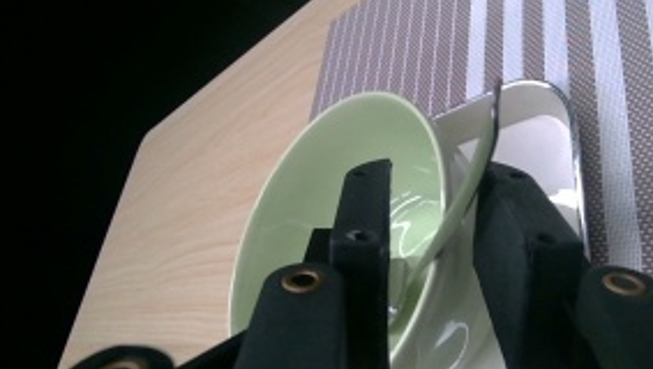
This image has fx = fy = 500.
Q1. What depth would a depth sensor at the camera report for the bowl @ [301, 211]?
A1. 9.2 inches

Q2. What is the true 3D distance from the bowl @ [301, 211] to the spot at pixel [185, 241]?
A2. 11.5 inches

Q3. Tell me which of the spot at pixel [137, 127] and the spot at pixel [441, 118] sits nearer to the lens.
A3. The spot at pixel [441, 118]

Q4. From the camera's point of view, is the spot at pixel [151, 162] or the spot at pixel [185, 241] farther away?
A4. The spot at pixel [151, 162]

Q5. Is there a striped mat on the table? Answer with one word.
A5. Yes

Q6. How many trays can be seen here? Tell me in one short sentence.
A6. There is one tray.

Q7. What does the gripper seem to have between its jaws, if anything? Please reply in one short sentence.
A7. The rim of a light green bowl is between the gripper's jaws.

